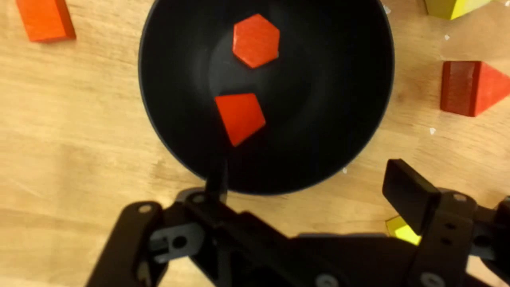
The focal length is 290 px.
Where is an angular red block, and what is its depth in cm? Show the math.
Position in the image: (240, 109)
Opposite edges: (234, 94), (249, 136)
Size in pixels = √((249 − 234)² + (136 − 94)²) = 45 px
Real size ≈ 3.9 cm
Distance = focal length × real size / size in pixels = 290 × 3.9 / 45 = 25.1 cm
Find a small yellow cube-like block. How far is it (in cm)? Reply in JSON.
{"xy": [397, 230], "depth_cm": 29.2}
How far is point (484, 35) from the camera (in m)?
0.26
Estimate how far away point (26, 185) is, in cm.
27.2
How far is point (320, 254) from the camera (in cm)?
8.5
